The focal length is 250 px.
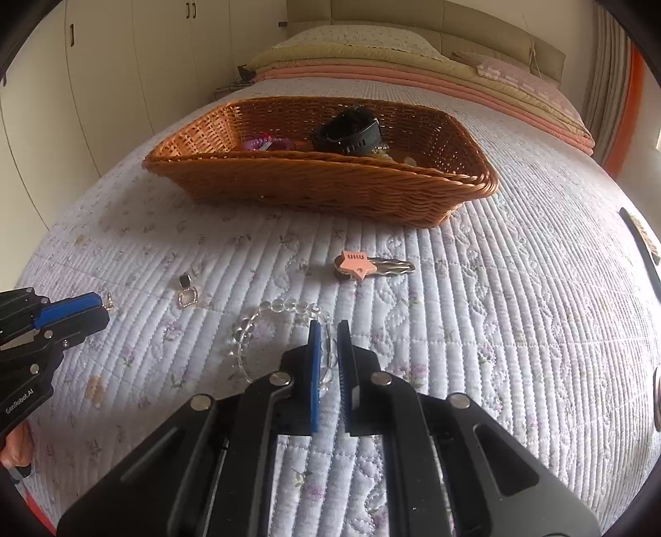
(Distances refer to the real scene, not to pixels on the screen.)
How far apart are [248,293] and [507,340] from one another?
17.1 centimetres

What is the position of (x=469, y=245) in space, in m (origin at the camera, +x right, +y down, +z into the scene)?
(0.115, -0.019, 0.186)

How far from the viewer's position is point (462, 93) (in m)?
0.765

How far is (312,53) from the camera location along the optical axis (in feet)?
2.548

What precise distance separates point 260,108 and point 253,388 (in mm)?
323

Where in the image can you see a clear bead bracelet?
[265,326]

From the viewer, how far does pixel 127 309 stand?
0.465 ft

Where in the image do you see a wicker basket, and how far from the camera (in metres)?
[314, 186], 0.171 metres

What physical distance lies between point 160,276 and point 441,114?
0.320 m

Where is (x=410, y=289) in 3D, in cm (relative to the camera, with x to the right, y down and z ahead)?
(5.2, 1.4, 15.8)

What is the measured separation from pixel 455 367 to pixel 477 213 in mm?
160

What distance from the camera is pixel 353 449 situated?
97 millimetres

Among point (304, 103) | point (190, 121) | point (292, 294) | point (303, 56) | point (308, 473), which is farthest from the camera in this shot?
point (303, 56)

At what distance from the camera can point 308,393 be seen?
75mm

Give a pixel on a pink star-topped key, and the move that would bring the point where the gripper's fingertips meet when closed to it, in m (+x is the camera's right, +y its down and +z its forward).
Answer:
[364, 264], offset (0.020, -0.039, 0.027)

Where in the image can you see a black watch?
(349, 132)

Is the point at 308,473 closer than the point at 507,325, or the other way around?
the point at 308,473

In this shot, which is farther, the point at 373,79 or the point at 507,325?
the point at 373,79

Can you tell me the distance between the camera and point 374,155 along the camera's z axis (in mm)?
216

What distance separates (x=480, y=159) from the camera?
0.494 ft

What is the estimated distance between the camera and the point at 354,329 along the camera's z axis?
0.459ft
